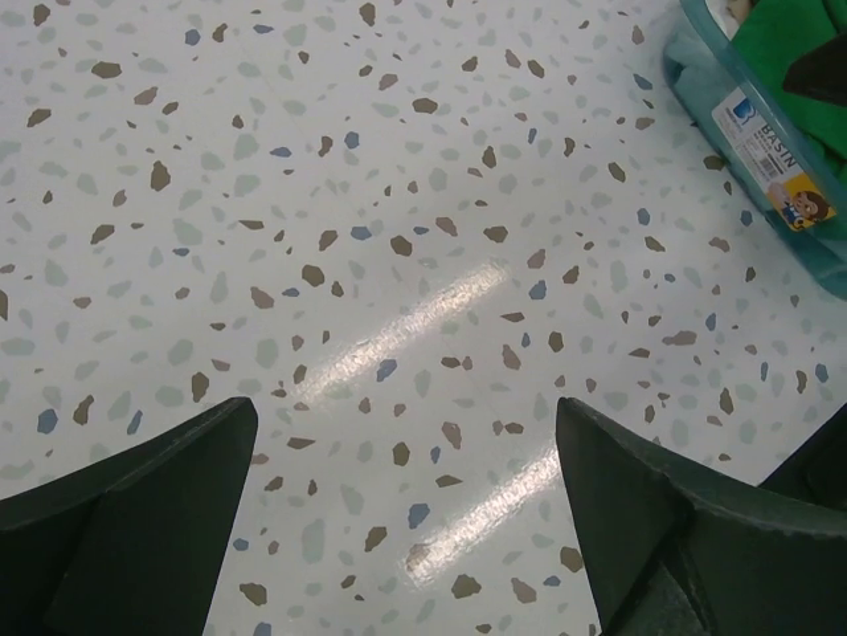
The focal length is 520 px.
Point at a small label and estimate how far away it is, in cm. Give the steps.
Pixel: (757, 145)
Opposite edges: (723, 101), (815, 223)
Apparent span = √((815 - 723)² + (223 - 101)²) = 153 px
Real span ≈ 12.2 cm
Distance from the camera = focal length × real span / apparent span = 520 × 12.2 / 153 = 41.5 cm
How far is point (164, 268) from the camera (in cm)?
36.8
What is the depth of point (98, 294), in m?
0.357
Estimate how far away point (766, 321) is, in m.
0.431
